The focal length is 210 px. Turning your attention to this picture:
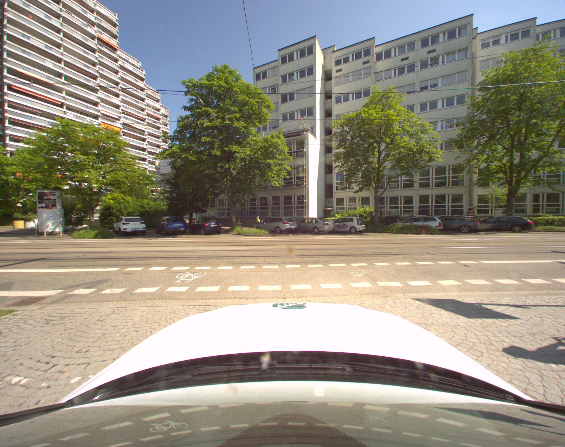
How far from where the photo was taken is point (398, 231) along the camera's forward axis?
1784 cm

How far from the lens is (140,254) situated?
8809 millimetres

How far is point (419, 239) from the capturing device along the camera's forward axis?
13.1 m

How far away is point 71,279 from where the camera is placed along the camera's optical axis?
5622 millimetres

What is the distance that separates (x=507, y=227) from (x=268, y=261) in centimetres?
2256

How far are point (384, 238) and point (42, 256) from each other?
17602 millimetres

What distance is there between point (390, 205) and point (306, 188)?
1712 centimetres

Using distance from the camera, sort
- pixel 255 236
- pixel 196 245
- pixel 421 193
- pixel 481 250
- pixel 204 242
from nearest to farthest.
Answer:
1. pixel 481 250
2. pixel 196 245
3. pixel 204 242
4. pixel 255 236
5. pixel 421 193

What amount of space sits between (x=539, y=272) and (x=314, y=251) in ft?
21.4

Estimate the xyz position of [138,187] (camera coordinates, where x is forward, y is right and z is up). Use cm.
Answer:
(4407, -3089, 706)

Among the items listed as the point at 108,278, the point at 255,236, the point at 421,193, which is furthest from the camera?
the point at 421,193

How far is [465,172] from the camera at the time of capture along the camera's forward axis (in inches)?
1047

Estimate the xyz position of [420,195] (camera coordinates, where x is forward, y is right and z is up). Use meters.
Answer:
(32.47, 20.56, 3.99)

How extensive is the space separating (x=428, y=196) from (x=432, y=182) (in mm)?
4617

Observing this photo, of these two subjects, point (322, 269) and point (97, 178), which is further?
point (97, 178)

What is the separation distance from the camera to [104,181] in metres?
18.2

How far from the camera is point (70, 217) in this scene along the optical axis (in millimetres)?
23735

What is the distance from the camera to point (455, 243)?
36.5 ft

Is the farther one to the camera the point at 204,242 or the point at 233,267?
the point at 204,242

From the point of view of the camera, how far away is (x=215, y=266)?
6.75 metres

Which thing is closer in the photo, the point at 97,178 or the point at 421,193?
the point at 97,178

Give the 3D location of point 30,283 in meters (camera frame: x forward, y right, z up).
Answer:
(5.36, -6.48, -1.53)

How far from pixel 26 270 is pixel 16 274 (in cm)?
47
